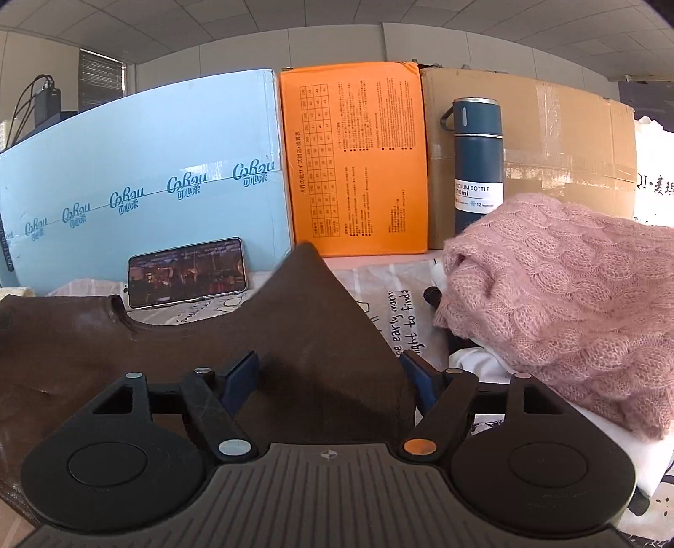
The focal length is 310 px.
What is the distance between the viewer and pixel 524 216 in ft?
0.60

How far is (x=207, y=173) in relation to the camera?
1.132ft

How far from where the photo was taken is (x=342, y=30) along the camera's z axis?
2.94 m

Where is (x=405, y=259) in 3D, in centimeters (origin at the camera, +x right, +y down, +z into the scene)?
(11.0, -3.0, 43.2)

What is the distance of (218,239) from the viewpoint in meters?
0.38

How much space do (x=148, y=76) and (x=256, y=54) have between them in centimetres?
147.3

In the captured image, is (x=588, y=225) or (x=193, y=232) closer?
(x=588, y=225)

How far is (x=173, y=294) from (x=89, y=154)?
22.1 cm

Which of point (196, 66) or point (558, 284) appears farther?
point (196, 66)

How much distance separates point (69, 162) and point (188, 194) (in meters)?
0.19

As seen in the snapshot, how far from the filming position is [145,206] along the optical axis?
33.8 centimetres

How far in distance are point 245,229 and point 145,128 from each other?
18.6 centimetres

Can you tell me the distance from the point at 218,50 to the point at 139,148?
154.63 inches

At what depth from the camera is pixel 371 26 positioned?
9.581 feet

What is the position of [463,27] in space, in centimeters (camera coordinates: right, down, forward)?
(171.7, -317.9, 271.6)

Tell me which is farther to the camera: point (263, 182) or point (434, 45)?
point (434, 45)

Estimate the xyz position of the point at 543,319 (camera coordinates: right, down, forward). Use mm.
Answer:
(112, 20, 135)

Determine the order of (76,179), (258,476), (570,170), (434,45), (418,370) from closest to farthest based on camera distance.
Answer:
(258,476), (418,370), (76,179), (570,170), (434,45)

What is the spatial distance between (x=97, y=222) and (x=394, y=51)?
3986 mm

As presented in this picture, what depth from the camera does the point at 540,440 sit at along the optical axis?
0.163ft

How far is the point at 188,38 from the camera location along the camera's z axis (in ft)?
8.59

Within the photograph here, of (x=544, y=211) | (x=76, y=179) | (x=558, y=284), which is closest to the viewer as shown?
(x=558, y=284)

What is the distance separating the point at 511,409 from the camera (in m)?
0.07
